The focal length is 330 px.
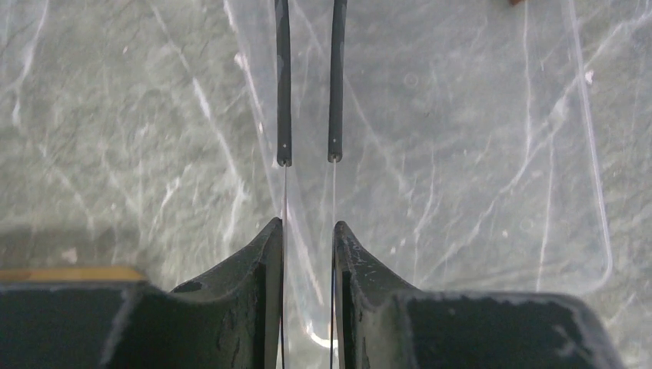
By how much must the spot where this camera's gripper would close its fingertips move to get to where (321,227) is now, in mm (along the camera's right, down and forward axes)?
(3, 16, 117)

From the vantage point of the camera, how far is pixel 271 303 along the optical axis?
10.5 cm

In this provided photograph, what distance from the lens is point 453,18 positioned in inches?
10.07

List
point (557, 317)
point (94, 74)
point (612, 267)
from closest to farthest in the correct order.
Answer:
1. point (557, 317)
2. point (94, 74)
3. point (612, 267)

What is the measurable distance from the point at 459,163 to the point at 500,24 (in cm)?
11.2

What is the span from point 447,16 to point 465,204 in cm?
14.8

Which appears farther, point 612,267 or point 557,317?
point 612,267

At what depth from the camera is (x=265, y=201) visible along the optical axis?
0.264 metres

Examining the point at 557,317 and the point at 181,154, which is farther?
the point at 181,154

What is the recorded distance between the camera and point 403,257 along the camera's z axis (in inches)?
10.63

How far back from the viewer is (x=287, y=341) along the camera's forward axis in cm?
27.4

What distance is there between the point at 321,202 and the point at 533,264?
18.3 centimetres

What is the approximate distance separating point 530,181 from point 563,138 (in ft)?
0.141

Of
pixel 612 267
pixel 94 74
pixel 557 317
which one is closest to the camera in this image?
pixel 557 317

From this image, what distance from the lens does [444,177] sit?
26.6 centimetres

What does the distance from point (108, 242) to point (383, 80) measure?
0.253m

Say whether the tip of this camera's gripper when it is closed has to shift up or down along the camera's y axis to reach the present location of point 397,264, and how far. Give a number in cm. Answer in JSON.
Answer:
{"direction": "down", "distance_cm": 4.6}

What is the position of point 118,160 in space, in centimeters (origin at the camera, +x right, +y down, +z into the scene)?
(-16.2, -2.1, 25.9)

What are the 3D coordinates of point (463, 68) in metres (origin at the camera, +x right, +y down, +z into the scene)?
(0.108, -0.093, 0.259)

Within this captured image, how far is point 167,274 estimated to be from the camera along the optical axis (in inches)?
10.50

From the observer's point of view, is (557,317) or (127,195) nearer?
(557,317)

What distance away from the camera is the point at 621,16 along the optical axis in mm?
259

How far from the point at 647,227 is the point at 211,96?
1.216 feet

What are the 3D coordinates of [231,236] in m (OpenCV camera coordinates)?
(-0.075, 0.040, 0.266)

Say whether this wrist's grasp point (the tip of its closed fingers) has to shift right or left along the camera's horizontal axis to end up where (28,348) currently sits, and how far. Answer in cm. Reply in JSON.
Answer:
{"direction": "left", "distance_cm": 2.2}

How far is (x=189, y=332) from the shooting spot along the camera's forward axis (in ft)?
0.164

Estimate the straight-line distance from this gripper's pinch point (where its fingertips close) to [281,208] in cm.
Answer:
11.9
